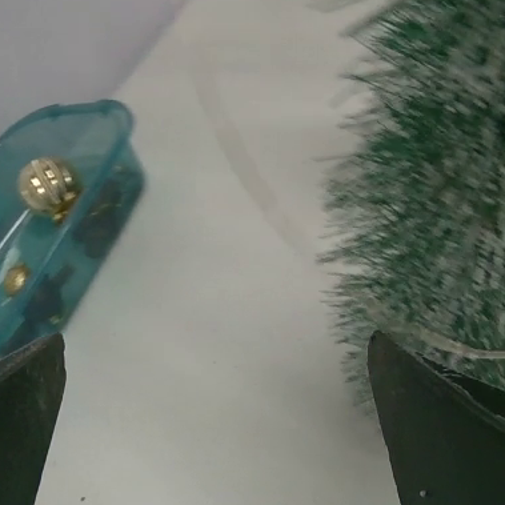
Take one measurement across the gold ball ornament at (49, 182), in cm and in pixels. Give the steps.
Real span: about 6.9 cm
Edges: (32, 209), (64, 161)
Span in the image = sqrt((64 - 32)^2 + (209 - 161)^2) = 58 px
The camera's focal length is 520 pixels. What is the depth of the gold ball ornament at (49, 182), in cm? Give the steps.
Depth = focal length * real span / span in the image = 520 * 6.9 / 58 = 61.9 cm
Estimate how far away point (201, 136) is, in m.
0.64
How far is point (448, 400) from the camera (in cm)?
9.7
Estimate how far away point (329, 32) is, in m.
0.64
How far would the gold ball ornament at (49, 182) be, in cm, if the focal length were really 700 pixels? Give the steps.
Depth = focal length * real span / span in the image = 700 * 6.9 / 58 = 83.3 cm
